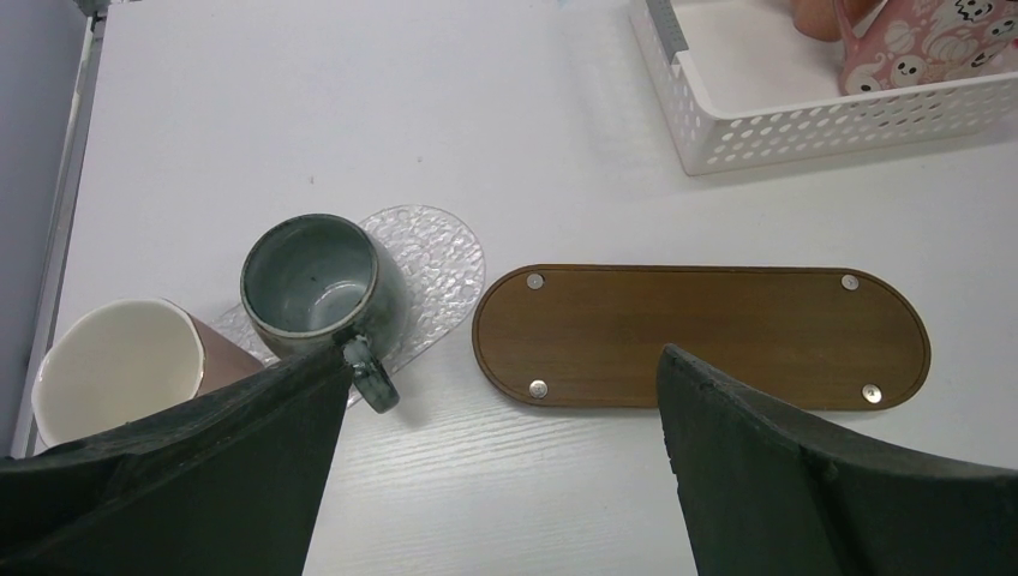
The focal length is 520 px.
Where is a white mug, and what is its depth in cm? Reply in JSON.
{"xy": [139, 357], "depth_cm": 29.2}
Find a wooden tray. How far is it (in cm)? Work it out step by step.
Pixel: (810, 330)
Opposite edges: (473, 334), (928, 340)
Size in pixels = sqrt((928 - 473)^2 + (340 - 334)^2) = 455 px
True size ≈ 30.7 cm
Depth = focal length * true size / size in pixels = 520 * 30.7 / 455 = 35.1 cm
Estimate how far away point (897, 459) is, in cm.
7.0
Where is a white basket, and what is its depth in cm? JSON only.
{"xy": [772, 78], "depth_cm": 46.4}
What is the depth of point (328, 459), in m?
0.14
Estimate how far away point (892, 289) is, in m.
0.36
